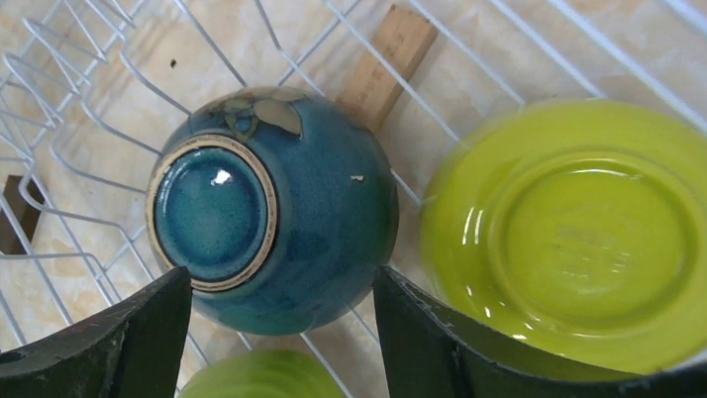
Query: To push the dish rack at column 75, row 61 off the farther of the photo's left and right edges, which side of it do I poke, right or left?
a: left
b: right
Result: a: left
Query: Would you need to subtract from the dish rack at column 75, row 61's x-coordinate to reach the centre's x?
a: yes
b: no
Result: b: no
